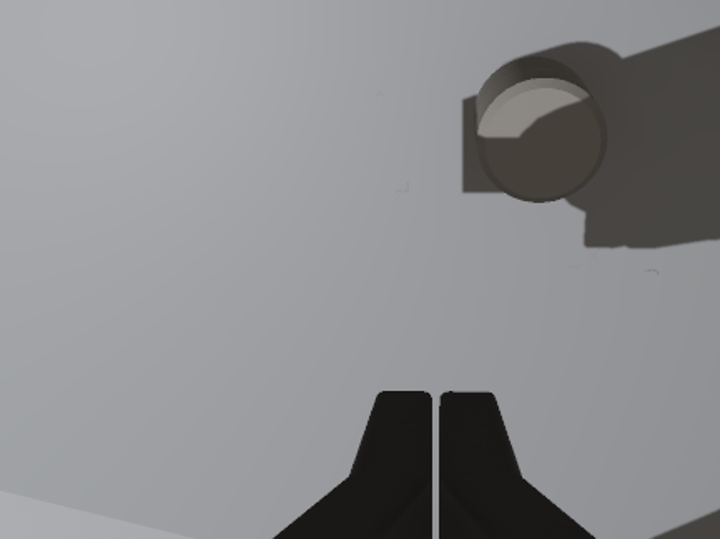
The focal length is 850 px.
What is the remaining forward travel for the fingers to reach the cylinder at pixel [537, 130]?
about 5.9 centimeters
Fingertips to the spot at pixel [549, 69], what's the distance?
about 8.0 centimeters
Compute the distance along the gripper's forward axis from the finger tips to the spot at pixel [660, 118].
about 7.9 centimeters
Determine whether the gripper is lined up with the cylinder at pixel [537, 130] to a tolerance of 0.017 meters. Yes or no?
no
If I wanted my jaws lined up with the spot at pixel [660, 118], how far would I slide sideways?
right: 4.6 centimeters
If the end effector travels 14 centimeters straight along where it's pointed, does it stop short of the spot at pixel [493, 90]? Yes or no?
no
